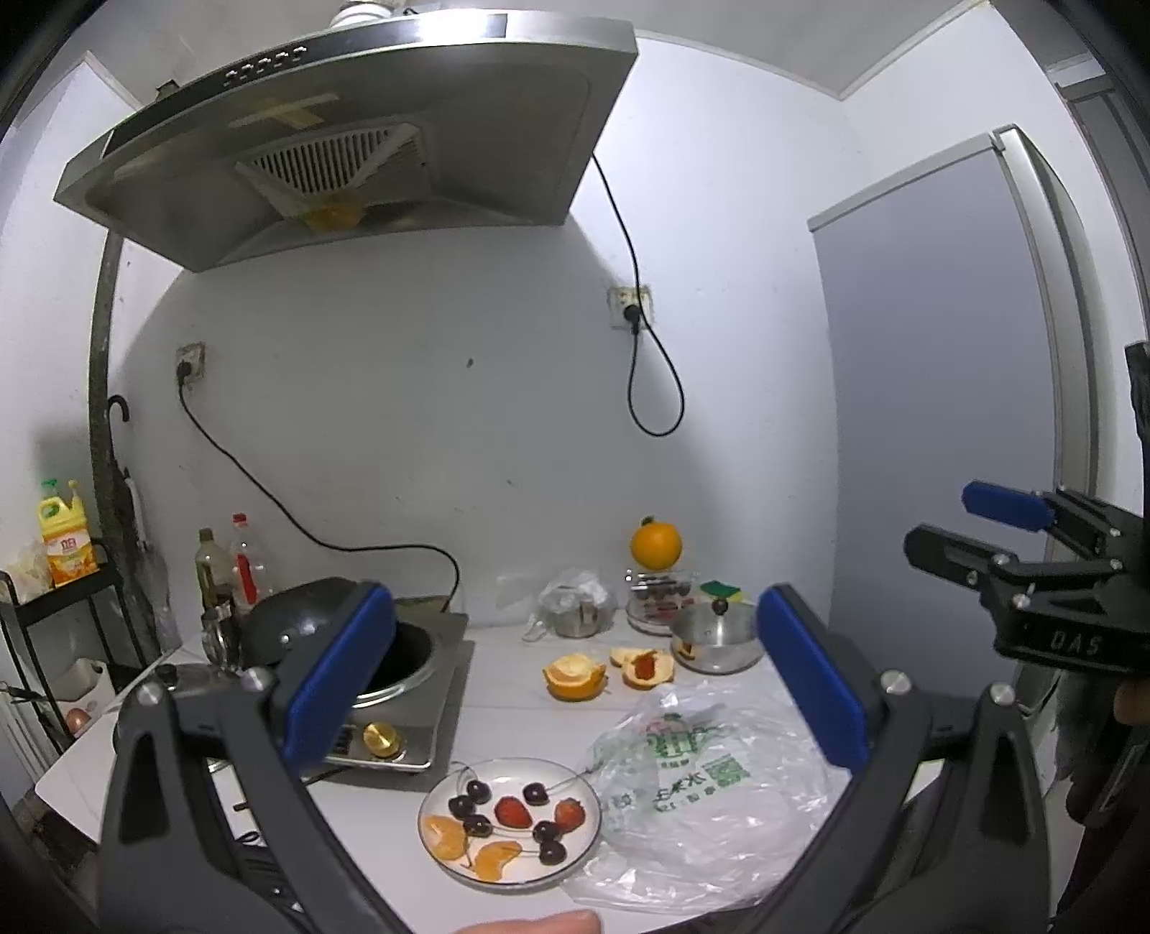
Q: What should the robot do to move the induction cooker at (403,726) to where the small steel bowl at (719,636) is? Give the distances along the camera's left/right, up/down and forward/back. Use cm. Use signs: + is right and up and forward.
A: [42.9, 3.4, 20.8]
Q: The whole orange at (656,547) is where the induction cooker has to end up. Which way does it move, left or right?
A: right
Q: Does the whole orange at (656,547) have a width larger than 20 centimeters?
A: no
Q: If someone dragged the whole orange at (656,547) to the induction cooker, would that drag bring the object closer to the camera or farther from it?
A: closer
